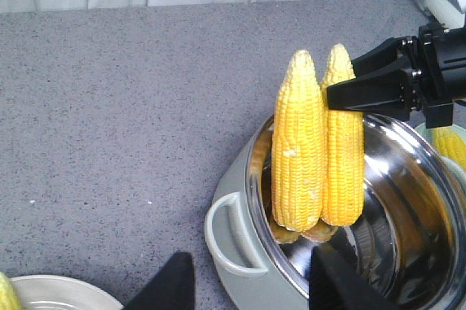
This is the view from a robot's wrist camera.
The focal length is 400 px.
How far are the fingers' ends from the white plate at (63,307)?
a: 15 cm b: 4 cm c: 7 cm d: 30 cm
d: 30 cm

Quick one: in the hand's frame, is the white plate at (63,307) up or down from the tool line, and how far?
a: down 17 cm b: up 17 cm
a: down 17 cm

